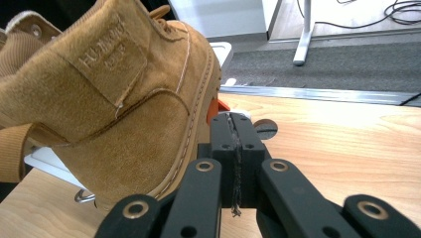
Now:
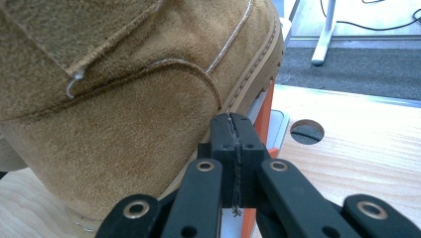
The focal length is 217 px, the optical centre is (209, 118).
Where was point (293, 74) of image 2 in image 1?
[277, 76]
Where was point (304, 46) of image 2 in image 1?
[286, 48]
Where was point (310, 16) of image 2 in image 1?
[291, 18]
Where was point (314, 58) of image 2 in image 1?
[295, 58]
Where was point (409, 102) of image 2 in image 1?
[383, 94]
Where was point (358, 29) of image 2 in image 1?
[335, 28]
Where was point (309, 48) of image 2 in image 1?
[291, 49]
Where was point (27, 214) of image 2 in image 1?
[37, 218]
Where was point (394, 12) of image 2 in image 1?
[367, 10]
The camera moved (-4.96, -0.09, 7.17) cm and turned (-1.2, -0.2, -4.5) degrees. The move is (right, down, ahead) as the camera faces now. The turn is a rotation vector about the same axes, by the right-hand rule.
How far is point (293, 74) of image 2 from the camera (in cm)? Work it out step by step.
Match in image 1: (277, 76)
Lens distortion: small
With the camera's turn undone = (277, 76) rotated by (1.2, 0.2, 4.5) degrees = (281, 77)
Parallax in x = 281 - 293 = -12 px
Pixels from centre = 281 - 209 = 72 px
Depth = (focal length · move right - pixels from centre · move ahead) / parallax = (217 · (-4.96) - 72 · 7.17) / (-12) = (-1076.32 - 516.24) / (-12) = -1592.56 / (-12) = 132.7 cm
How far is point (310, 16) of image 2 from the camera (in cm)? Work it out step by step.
Match in image 1: (291, 18)
Lens distortion: small
With the camera's turn undone = (291, 18) rotated by (1.2, 0.2, 4.5) degrees = (301, 19)
Parallax in x = 301 - 310 = -9 px, too small to triangulate
Estimated depth ≈ 166.8 cm
